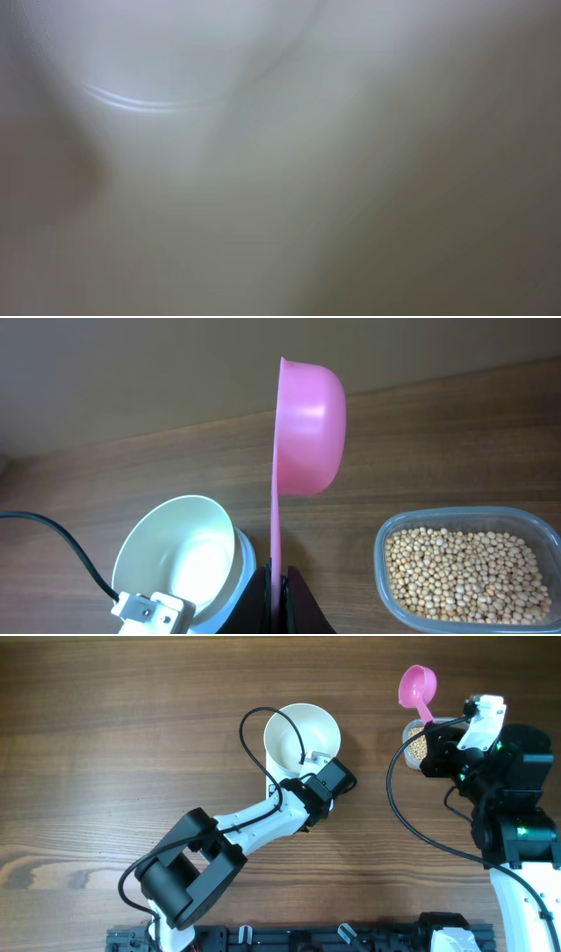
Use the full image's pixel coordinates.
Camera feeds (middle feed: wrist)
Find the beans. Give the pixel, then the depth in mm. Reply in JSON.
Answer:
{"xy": [461, 572], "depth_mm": 281}

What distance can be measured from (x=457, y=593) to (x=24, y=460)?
42.84 inches

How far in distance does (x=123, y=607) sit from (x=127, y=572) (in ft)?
0.35

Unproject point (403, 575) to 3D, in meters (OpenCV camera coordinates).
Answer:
(0.126, 0.101, 0.285)

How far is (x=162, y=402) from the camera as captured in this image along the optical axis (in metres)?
0.60

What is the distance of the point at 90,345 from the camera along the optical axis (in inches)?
19.86

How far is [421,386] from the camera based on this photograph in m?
0.50

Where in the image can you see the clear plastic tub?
(384, 547)

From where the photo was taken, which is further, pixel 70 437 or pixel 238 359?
pixel 70 437

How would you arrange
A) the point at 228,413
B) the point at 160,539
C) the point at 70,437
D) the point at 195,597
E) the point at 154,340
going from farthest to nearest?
1. the point at 70,437
2. the point at 228,413
3. the point at 154,340
4. the point at 160,539
5. the point at 195,597

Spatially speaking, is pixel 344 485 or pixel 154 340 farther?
pixel 154 340

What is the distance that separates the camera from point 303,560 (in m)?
0.39

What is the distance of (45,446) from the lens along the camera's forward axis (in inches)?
30.48

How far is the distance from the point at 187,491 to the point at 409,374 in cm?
45.5

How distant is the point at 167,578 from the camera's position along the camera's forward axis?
0.40 metres

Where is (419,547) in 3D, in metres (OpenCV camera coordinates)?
(0.149, 0.076, 0.298)

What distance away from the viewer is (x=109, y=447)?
2.348 ft

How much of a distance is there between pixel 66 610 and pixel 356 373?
64.5 cm

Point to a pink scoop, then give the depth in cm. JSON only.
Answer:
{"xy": [306, 422], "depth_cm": 10.8}

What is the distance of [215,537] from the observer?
0.41 m

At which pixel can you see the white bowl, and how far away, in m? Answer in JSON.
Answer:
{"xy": [180, 555], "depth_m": 0.415}
